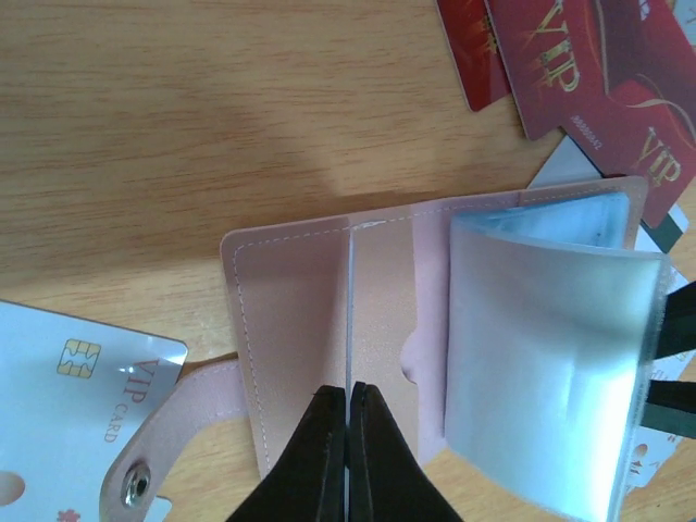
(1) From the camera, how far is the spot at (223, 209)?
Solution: Maybe 11.9 centimeters.
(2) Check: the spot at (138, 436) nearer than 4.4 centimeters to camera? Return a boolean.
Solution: False
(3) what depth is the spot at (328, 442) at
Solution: The depth is 6.8 centimeters.
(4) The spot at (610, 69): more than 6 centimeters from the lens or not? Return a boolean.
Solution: True
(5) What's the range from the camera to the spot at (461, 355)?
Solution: Close to 14.7 centimeters.
